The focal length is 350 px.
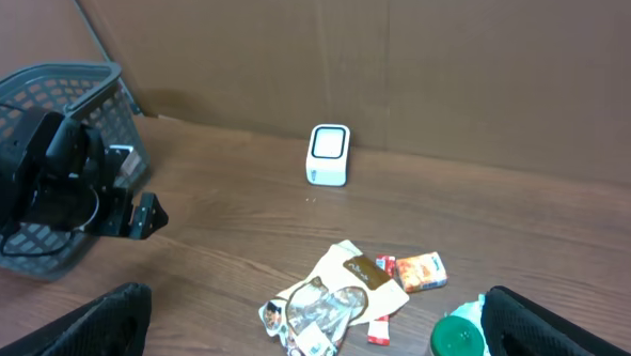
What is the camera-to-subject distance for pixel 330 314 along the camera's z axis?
1.825 ft

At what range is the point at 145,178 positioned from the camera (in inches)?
34.89

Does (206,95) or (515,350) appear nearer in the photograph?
(515,350)

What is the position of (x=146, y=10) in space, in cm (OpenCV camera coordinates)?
(-41.7, -41.5, 84.9)

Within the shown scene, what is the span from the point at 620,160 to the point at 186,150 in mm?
996

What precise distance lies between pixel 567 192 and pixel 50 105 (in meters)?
1.185

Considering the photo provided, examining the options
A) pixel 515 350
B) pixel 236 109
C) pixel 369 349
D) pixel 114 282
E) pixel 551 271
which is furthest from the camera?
pixel 236 109

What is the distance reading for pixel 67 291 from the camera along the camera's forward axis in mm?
693

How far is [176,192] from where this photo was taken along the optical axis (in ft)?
2.794

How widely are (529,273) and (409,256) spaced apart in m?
0.200

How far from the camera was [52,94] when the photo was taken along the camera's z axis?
839mm

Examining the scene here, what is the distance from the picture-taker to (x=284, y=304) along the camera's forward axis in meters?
0.578

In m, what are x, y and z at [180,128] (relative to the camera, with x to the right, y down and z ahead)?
(-0.409, -0.150, 1.054)

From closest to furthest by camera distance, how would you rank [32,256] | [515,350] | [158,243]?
[515,350] < [32,256] < [158,243]

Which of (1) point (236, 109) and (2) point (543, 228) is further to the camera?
(1) point (236, 109)

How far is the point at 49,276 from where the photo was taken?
699mm

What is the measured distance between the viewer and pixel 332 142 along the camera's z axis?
781 mm

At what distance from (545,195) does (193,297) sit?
71.8cm

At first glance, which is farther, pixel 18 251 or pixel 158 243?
pixel 158 243

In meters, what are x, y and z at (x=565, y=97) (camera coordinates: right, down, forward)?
(0.447, -0.143, 0.608)

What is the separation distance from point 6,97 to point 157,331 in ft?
2.064

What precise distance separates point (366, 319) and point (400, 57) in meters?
0.487

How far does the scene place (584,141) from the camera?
648mm
